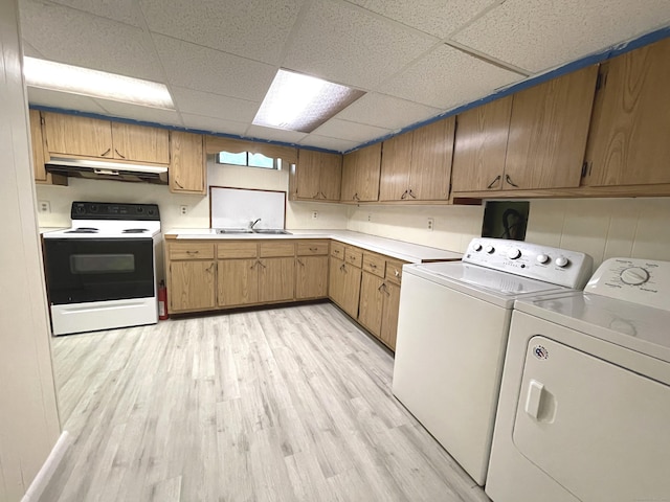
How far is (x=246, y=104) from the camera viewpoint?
2234mm

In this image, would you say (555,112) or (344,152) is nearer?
(555,112)

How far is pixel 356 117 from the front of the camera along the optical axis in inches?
96.1

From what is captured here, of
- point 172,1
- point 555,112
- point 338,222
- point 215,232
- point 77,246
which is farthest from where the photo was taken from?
point 338,222

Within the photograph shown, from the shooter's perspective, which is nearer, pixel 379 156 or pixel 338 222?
pixel 379 156

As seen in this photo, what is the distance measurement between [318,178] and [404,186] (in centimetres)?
146

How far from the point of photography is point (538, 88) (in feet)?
5.12

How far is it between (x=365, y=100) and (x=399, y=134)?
80 centimetres

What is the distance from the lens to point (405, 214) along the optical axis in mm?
3104

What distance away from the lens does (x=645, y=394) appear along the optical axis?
0.80m

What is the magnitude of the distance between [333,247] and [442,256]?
1.49 metres

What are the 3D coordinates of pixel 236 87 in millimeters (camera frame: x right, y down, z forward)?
(-711, -1177, 1944)

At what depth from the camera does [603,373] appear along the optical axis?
89 centimetres

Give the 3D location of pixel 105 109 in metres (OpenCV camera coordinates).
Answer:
(-2.14, -1.32, 2.52)

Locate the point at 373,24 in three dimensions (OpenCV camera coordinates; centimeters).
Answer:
(18, -104, 124)

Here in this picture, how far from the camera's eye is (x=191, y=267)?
2887 mm

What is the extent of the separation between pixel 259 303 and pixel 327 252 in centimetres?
105

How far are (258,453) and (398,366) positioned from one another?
0.99 m

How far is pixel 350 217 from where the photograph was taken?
427 centimetres

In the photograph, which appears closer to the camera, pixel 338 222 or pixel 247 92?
pixel 247 92

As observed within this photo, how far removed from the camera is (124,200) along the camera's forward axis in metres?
3.05

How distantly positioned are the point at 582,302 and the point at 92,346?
3390 millimetres

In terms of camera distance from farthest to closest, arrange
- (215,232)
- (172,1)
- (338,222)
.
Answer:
(338,222)
(215,232)
(172,1)
